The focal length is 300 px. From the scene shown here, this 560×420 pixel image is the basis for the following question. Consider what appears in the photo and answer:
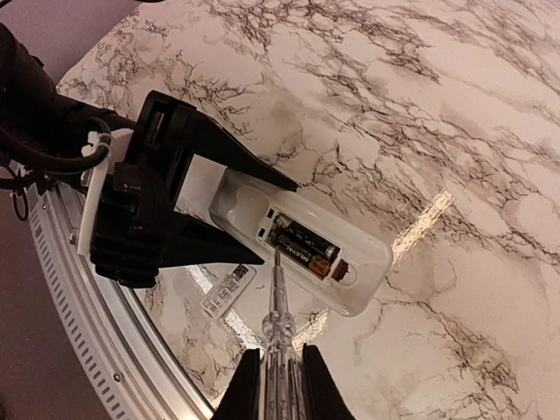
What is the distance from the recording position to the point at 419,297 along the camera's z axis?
21.8cm

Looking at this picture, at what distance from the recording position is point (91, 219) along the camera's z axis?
9.3 centimetres

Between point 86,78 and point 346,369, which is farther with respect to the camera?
point 86,78

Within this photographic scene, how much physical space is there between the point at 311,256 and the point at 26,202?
0.484 meters

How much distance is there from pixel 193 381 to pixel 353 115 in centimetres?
29.6

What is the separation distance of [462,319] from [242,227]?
19.2 centimetres

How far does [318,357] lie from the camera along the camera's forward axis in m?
0.083

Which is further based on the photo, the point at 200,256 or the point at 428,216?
the point at 428,216

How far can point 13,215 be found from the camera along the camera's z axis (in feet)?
1.292

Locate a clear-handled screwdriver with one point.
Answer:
(276, 320)

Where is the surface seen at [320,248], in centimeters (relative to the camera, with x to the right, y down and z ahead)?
(2.7, 2.3, 16.9)

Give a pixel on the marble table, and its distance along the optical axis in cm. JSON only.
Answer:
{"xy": [455, 131], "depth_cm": 24.7}

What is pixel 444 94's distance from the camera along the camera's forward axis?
259 millimetres

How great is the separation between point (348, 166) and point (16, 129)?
0.824ft

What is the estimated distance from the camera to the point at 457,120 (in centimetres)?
24.9

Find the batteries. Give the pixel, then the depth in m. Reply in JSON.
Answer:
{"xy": [305, 242], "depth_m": 0.174}

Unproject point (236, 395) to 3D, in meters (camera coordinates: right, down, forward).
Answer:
(-0.009, 0.046, 0.065)

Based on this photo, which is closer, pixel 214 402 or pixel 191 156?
pixel 191 156

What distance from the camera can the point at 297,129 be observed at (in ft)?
0.950

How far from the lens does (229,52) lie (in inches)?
13.72
